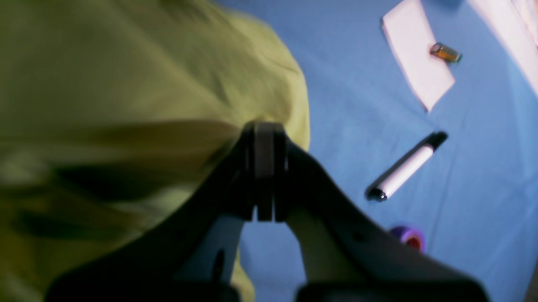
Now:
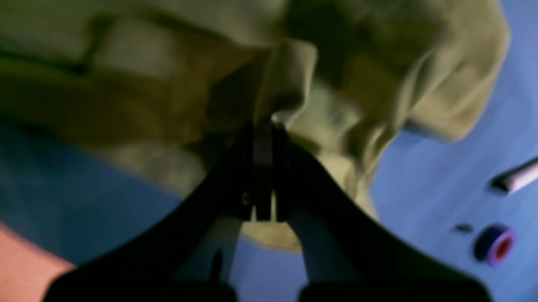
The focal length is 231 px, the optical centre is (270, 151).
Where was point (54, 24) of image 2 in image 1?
out of view
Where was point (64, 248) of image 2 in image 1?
out of view
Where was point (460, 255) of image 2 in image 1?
hidden
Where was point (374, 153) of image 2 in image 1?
hidden
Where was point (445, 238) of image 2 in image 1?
hidden
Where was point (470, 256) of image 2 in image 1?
hidden
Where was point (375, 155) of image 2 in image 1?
hidden
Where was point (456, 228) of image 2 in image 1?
hidden
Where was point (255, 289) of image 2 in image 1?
out of view
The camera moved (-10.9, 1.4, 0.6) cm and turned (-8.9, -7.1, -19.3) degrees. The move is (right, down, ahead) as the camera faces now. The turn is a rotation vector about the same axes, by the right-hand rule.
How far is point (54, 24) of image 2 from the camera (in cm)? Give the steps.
Same point in image 1: out of view, so can't triangulate
Estimated depth ≈ 10.6 cm
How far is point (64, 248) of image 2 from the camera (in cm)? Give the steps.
Same point in image 1: out of view, so can't triangulate
Estimated depth ≈ 15.3 cm
